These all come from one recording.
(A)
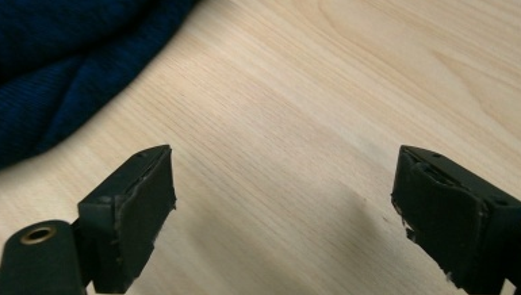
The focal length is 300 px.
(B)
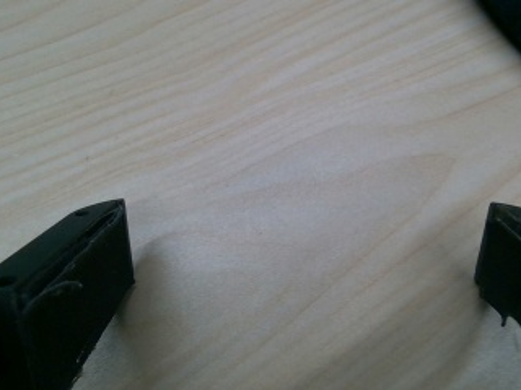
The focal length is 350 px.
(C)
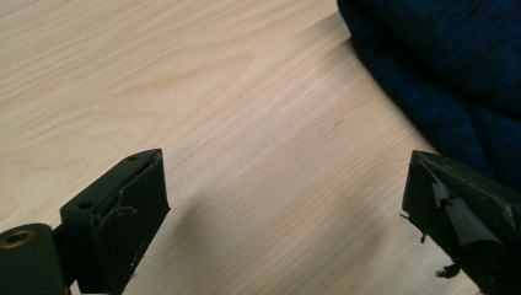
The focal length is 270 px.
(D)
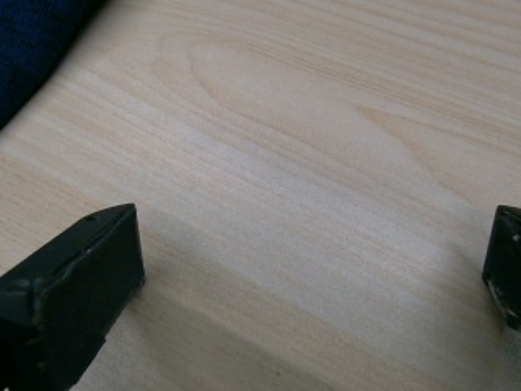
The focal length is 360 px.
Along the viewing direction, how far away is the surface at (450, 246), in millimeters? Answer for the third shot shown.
About 73 mm

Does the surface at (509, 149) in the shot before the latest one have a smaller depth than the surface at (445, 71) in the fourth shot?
Yes

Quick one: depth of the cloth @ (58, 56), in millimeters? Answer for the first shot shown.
About 127 mm

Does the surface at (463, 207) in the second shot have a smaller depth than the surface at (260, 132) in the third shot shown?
Yes

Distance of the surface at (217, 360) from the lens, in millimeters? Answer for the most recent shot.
About 89 mm

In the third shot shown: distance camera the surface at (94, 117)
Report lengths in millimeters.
About 130 mm

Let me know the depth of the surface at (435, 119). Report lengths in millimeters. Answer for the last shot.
About 119 mm

